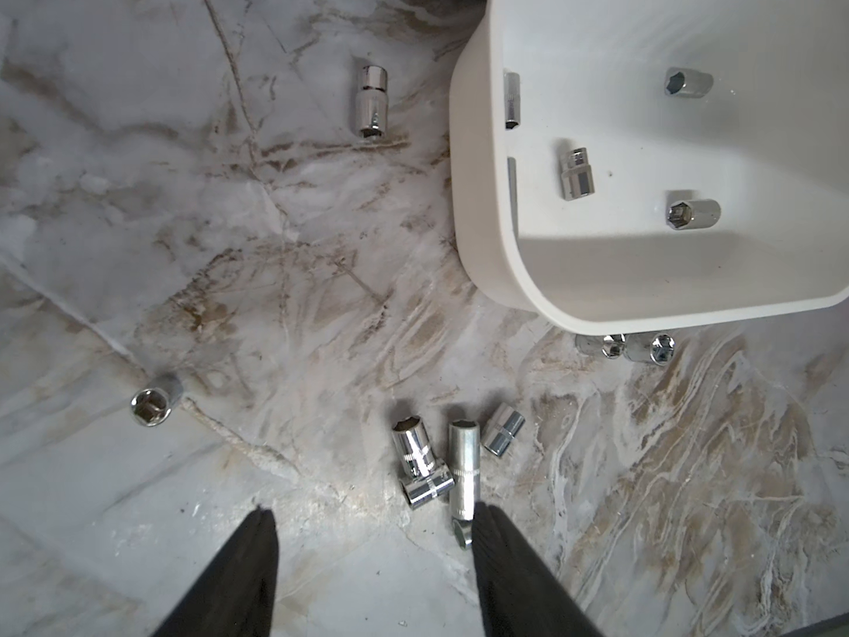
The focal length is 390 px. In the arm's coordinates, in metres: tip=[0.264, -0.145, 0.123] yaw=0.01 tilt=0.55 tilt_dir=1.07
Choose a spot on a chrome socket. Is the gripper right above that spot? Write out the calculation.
Chrome socket: at (502, 428)
Going straight down, the gripper lands at: (313, 411)
Offset right in the image ≈ 0.102 m
Offset up in the image ≈ -0.013 m
Image right, in the arm's axes = (cos(yaw), sin(yaw)) = (cos(0.01), sin(0.01)) = (1.000, 0.010)
Image up, in the arm's axes = (-sin(yaw), cos(yaw)) = (-0.010, 1.000)
Move = offset right × image right + offset up × image up = 0.102 × (1.000, 0.010) + (-0.013) × (-0.010, 1.000) = (0.102, -0.012) m
Goal = tip + move = (0.264, -0.145) + (0.102, -0.012) = (0.366, -0.157) m
Distance to move = √(0.102² + (-0.012)²) = 0.103 m
Lined up (within 0.02 m)? 0.103 ≥ 0.02, so no
